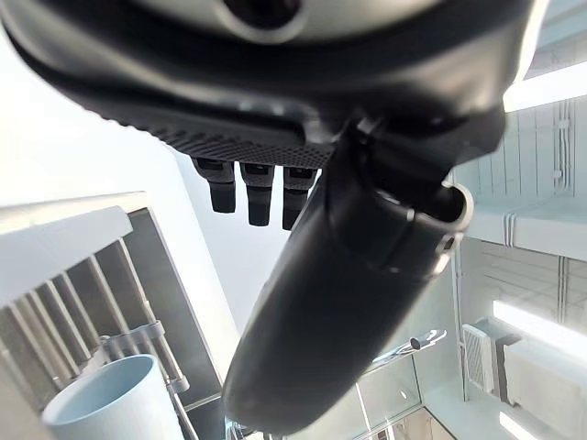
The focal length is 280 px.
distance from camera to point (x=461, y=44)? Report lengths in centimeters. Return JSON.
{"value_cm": 3.9}
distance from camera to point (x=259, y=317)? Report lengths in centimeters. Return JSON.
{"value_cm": 7.2}
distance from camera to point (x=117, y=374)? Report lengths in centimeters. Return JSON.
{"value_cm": 21.6}
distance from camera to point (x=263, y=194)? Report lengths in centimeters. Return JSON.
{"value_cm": 16.2}
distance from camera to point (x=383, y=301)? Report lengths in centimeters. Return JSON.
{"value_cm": 6.0}
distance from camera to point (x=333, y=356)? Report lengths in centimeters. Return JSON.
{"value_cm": 6.7}
